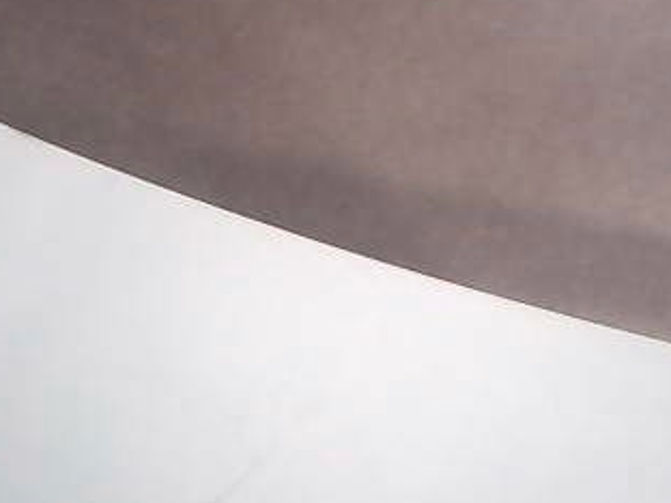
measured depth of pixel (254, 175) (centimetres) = 142.7
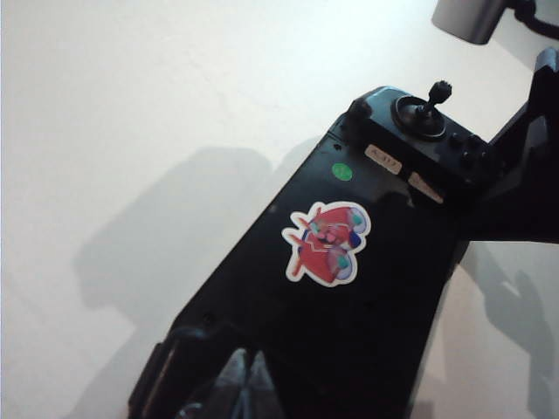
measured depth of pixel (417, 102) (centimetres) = 21.0
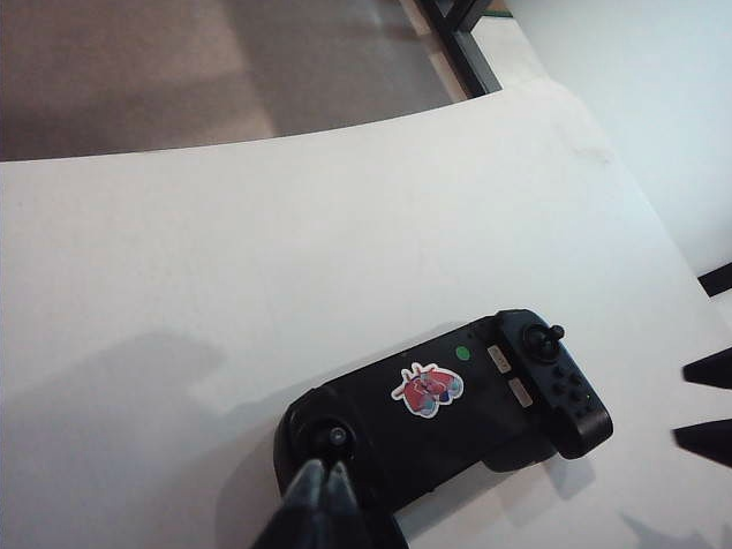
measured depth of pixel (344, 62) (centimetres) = 160.3
